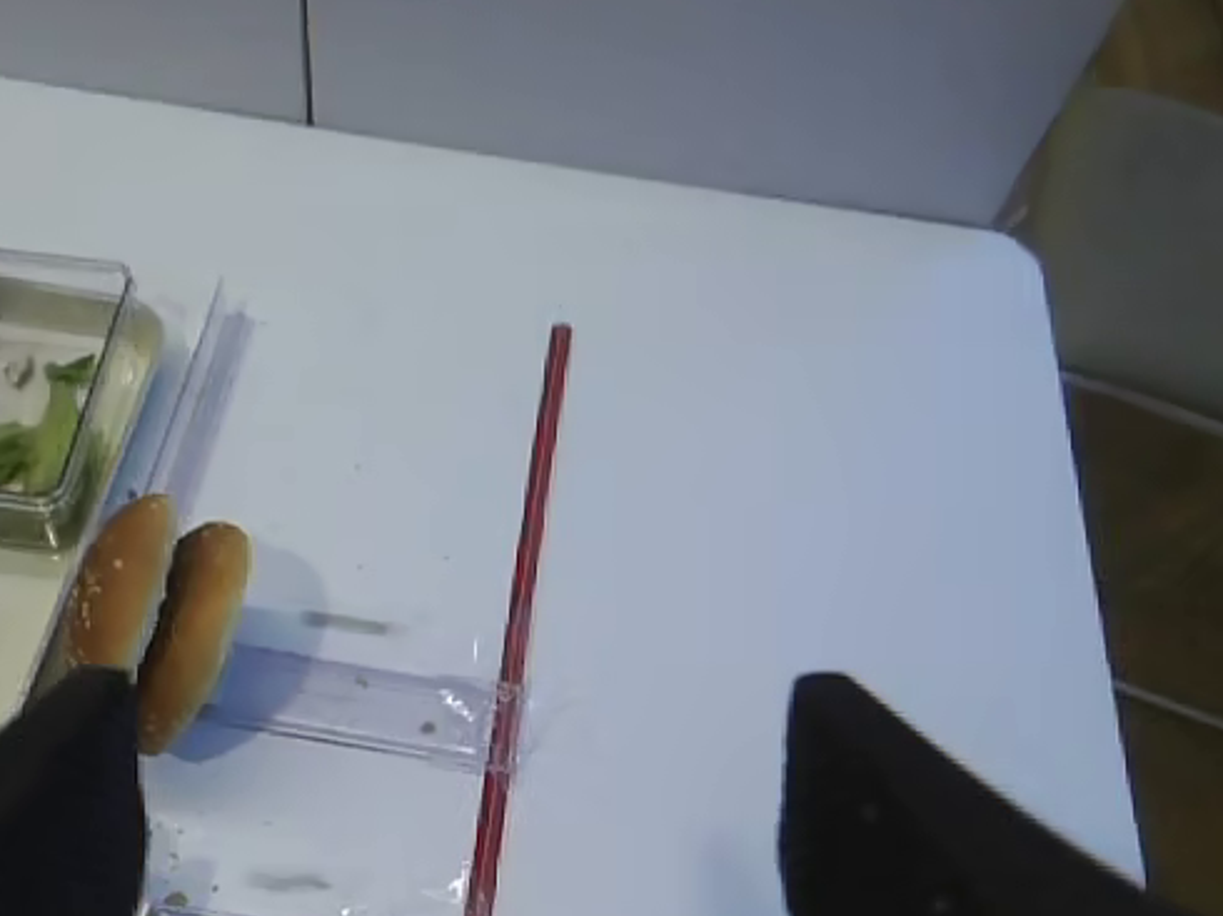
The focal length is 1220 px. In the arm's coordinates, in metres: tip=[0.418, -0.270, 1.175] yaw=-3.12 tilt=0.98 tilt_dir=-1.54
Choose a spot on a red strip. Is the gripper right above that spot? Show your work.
Red strip: pixel (520, 612)
Spot straight below the gripper: below the picture
Offset right in the picture ≈ 0.025 m
Offset up in the picture ≈ 0.202 m
Picture right, in the arm's axes = (cos(yaw), sin(yaw)) = (cos(-3.12), sin(-3.12)) = (-1.000, -0.022)
Picture up, in the arm's axes = (-sin(yaw), cos(yaw)) = (0.022, -1.000)
Move = offset right * picture right + offset up * picture up = 0.025 * (-1.000, -0.022) + 0.202 * (0.022, -1.000) = (-0.021, -0.203) m
Goal = tip + move = (0.418, -0.270) + (-0.021, -0.203) = (0.397, -0.473) m
Distance to move = sqrt((-0.021)^2 + (-0.203)^2) = 0.204 m
Lined up (within 0.02 m)? 0.204 >= 0.02, so no
